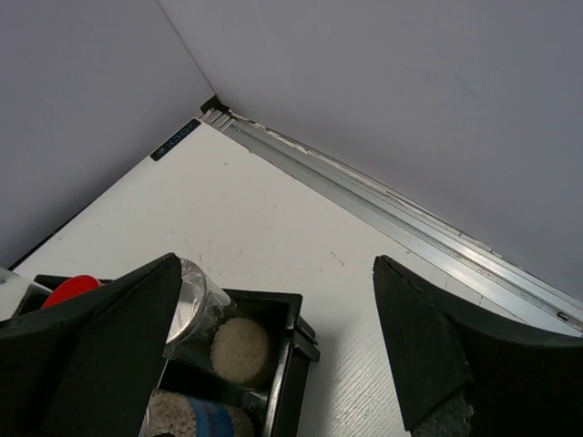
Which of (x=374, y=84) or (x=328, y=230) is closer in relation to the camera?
(x=374, y=84)

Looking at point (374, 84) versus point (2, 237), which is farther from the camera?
point (2, 237)

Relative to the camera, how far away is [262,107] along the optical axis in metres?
0.589

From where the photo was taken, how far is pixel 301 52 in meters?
0.399

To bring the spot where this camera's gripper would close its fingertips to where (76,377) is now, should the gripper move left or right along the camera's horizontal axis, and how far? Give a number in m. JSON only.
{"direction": "left", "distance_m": 0.041}

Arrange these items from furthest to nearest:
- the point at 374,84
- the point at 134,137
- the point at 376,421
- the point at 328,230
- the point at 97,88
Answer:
1. the point at 134,137
2. the point at 97,88
3. the point at 328,230
4. the point at 374,84
5. the point at 376,421

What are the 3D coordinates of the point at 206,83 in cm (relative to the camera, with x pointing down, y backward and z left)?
(-26.9, -67.9, 16.4)

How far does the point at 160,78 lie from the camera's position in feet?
2.055

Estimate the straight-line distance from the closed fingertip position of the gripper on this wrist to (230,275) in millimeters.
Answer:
300

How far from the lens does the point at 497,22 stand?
222mm

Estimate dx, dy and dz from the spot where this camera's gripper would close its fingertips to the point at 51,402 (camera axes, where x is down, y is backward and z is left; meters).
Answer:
(0.019, 0.080, 0.041)

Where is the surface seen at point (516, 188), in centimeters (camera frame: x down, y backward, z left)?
(-3.1, -30.9, -19.6)

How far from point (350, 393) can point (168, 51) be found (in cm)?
59.8

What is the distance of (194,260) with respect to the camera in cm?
47.3

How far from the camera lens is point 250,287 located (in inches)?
16.49

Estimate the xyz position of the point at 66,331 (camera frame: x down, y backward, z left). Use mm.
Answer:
(22, -73, 47)

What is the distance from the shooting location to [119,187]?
0.635 m

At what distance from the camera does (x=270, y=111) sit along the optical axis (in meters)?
0.580

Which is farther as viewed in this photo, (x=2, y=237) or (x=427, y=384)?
(x=2, y=237)

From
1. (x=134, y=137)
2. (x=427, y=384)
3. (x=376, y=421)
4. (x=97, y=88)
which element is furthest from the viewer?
(x=134, y=137)

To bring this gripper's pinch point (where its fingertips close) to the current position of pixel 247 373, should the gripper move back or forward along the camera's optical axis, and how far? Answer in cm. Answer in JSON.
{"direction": "forward", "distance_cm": 17.1}

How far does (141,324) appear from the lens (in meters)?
0.110

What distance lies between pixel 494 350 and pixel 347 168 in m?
0.463

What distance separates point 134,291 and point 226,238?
0.374 metres

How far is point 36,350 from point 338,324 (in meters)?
0.316

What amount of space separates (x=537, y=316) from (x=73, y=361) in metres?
0.356

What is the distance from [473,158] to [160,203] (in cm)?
44.7
